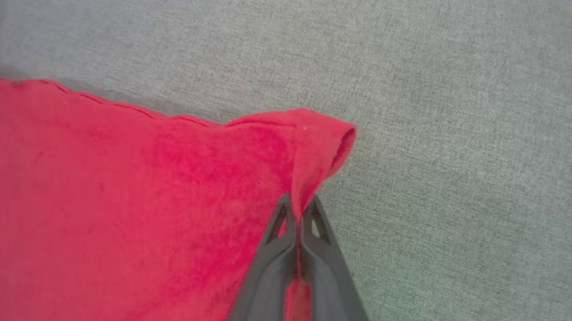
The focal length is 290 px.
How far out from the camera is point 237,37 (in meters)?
0.18

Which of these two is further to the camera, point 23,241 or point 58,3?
point 58,3

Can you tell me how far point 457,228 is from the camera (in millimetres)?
141

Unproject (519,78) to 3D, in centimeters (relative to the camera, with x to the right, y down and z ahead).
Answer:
(13.3, -4.7, 15.5)

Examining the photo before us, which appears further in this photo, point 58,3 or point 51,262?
point 58,3

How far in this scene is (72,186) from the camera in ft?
0.53

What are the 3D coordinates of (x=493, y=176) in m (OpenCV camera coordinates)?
(0.107, 0.009, 0.144)

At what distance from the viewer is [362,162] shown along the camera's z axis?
0.498 ft

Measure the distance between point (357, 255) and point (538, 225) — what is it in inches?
3.62

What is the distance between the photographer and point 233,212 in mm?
145

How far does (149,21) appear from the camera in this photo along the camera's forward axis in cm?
19.0

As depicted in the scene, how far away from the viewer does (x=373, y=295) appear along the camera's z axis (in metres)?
0.14

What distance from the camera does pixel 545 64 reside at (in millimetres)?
156

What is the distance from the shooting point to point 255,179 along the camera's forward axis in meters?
0.14

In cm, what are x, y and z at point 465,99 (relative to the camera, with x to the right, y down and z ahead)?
(10.0, -3.4, 15.4)

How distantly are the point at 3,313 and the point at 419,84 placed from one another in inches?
10.33

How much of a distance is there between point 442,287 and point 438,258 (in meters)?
0.01

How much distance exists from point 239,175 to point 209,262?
0.147ft

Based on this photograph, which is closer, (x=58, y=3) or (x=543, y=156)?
(x=543, y=156)

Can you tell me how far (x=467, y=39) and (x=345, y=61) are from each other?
0.07 metres

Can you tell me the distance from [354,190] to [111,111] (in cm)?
14.2
